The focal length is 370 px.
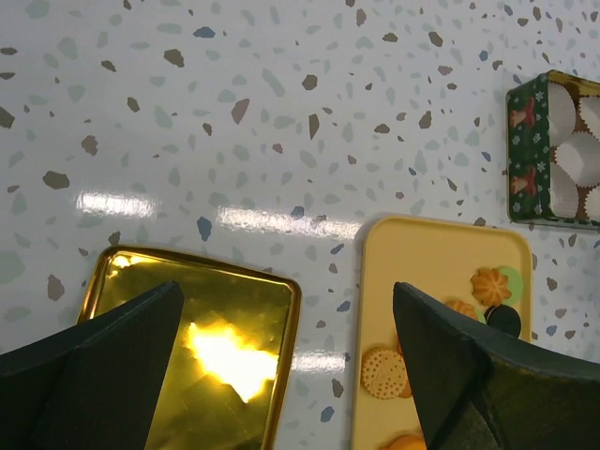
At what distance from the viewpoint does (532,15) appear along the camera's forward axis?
477mm

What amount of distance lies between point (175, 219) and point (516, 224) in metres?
0.389

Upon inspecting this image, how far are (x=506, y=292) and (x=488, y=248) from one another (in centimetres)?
5.2

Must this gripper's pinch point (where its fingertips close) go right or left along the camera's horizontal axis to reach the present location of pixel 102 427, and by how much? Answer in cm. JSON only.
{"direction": "left", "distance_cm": 4.2}

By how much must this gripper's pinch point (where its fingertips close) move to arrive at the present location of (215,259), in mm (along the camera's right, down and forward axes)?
(-70, 2, 169)

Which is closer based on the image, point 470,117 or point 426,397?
point 426,397

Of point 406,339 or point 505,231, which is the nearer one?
point 406,339

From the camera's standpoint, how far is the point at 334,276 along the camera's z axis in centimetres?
36.2

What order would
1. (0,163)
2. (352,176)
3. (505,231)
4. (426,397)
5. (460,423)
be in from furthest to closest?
(505,231) > (352,176) > (0,163) > (426,397) > (460,423)

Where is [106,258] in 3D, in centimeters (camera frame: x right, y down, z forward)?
(-16.3, 2.5, 29.6)

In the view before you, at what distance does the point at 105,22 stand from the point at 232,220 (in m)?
0.203

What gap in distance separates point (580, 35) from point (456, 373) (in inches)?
24.37

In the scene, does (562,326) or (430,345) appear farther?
(562,326)

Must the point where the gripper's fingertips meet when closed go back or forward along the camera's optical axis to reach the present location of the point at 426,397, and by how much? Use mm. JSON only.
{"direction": "back", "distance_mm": 38}

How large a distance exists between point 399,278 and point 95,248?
287mm

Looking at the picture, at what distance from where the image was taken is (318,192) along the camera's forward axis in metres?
0.364

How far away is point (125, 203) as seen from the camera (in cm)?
30.8

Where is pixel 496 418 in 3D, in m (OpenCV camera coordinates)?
(0.038, 0.038, 0.071)

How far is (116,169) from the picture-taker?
308mm

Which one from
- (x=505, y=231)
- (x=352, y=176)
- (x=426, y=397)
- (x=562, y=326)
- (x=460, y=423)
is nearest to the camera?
(x=460, y=423)

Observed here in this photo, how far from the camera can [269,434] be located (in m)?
0.326

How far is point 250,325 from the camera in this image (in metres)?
0.330

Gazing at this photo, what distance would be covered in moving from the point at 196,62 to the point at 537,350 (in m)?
0.348

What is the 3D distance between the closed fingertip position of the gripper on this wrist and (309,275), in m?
0.208

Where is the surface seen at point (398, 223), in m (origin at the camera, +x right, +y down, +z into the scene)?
(0.098, -0.005, 0.387)

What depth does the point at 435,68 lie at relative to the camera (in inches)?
16.57

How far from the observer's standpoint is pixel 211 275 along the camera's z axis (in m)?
0.323
